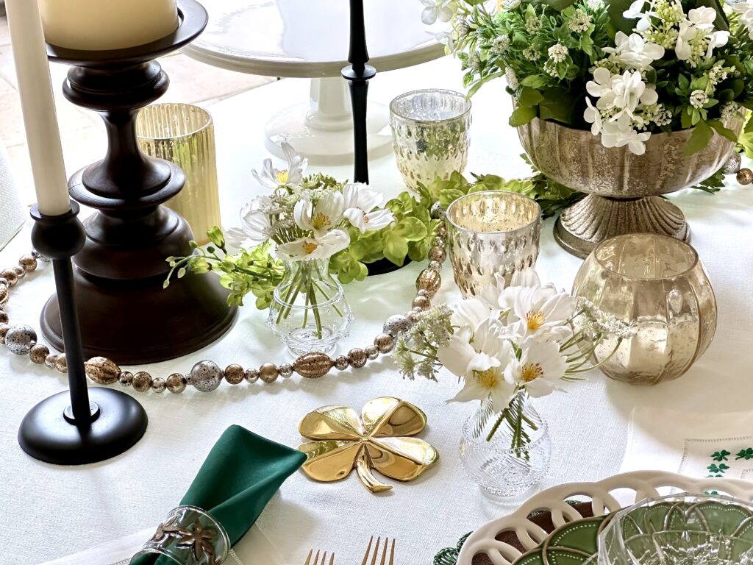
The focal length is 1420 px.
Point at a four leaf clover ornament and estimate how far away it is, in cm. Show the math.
Pixel: (366, 443)
Endpoints: (298, 446), (435, 449)
Apparent size = sqrt((435 - 298)**2 + (449 - 446)**2) = 137 px
Physical size ~ 10.3 cm
Distance = focal length * physical size / apparent size = 1420 * 10.3 / 137 = 106.8 cm
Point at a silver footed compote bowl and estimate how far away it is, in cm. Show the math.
Pixel: (621, 181)
Endpoints: (545, 175), (726, 161)
Apparent size = sqrt((726 - 545)**2 + (175 - 161)**2) = 182 px
Physical size ~ 15.5 cm
Distance = focal length * physical size / apparent size = 1420 * 15.5 / 182 = 120.9 cm
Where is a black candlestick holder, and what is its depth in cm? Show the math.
Pixel: (76, 406)
Endpoints: (56, 216), (88, 463)
Apparent size = sqrt((88 - 56)**2 + (463 - 216)**2) = 249 px
Physical size ~ 18.6 cm
Distance = focal length * physical size / apparent size = 1420 * 18.6 / 249 = 106.1 cm
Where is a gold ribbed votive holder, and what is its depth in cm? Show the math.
Pixel: (189, 154)
Endpoints: (165, 104), (207, 242)
Apparent size = sqrt((207 - 165)**2 + (242 - 104)**2) = 144 px
Physical size ~ 13.1 cm
Distance = focal length * physical size / apparent size = 1420 * 13.1 / 144 = 129.2 cm
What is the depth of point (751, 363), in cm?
114.6
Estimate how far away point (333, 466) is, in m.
1.048
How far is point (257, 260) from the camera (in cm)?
121.1
